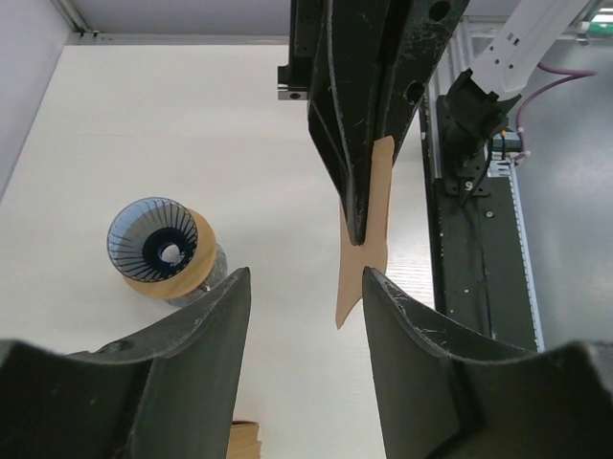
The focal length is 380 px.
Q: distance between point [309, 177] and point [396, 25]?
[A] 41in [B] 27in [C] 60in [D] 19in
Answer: [D]
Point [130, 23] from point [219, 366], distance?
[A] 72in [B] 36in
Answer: [B]
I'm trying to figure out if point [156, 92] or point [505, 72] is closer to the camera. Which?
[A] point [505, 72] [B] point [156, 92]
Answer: [A]
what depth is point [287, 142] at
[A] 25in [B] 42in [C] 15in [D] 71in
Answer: [A]
